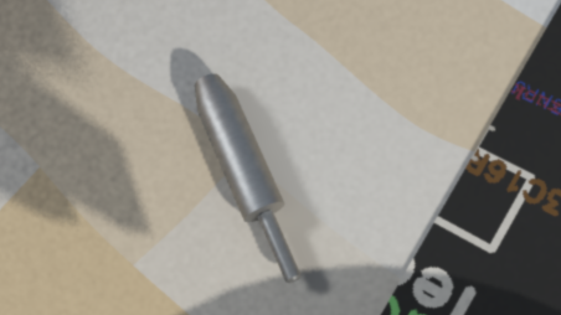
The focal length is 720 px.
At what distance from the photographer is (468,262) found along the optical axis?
0.17 m

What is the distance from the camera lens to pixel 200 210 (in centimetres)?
18.1

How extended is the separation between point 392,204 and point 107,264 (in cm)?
7.3

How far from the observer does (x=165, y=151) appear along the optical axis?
18.6cm

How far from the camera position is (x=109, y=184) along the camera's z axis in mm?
186

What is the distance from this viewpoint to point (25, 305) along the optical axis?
17.9cm

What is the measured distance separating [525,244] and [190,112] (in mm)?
89

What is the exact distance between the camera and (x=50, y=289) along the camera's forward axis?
0.589ft

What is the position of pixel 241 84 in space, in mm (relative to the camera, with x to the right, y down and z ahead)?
(-10, -19, 189)

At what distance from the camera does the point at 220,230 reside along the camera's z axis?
178 mm

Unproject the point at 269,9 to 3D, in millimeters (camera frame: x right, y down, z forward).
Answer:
(-3, -40, 194)

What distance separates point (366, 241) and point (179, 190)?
4.9cm

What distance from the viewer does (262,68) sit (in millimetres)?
189
